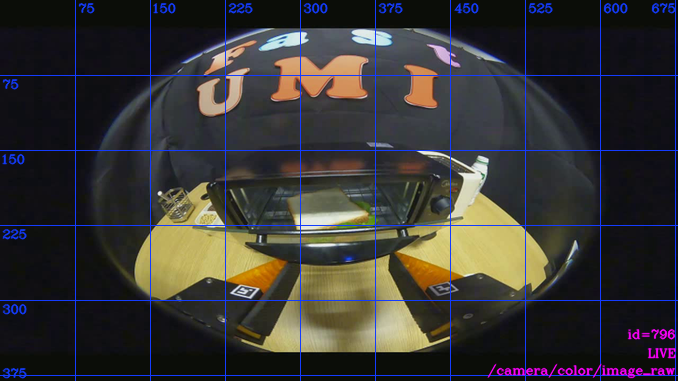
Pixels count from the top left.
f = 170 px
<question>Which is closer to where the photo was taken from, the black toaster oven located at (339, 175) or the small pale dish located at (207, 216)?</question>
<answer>black toaster oven</answer>
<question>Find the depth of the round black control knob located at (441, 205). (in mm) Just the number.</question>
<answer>227</answer>
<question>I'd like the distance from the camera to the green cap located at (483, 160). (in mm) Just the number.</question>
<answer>359</answer>
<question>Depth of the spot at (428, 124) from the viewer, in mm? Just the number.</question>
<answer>557</answer>
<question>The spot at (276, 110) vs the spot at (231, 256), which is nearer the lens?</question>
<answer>spot at (231, 256)</answer>
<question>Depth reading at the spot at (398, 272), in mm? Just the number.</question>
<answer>121</answer>
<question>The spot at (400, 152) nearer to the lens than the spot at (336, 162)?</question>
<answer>no</answer>
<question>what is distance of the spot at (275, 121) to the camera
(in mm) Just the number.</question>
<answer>512</answer>
